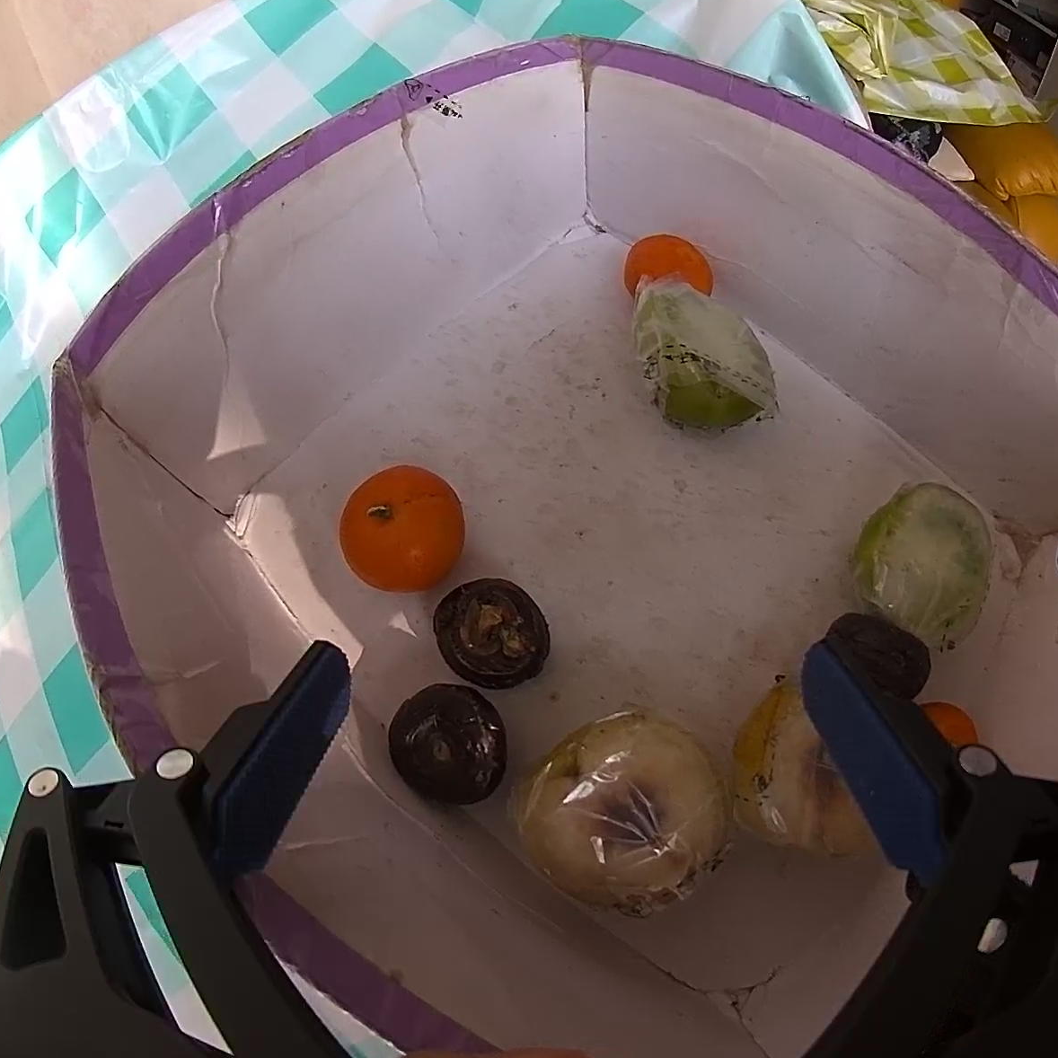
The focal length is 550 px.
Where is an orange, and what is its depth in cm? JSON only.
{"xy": [402, 523], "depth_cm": 17.2}
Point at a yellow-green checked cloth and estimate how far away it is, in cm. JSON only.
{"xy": [896, 77], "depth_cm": 57.8}
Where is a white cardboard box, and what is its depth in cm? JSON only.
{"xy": [408, 284], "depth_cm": 22.2}
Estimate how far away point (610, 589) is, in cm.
19.8
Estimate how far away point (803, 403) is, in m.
0.232
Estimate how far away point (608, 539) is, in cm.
20.6
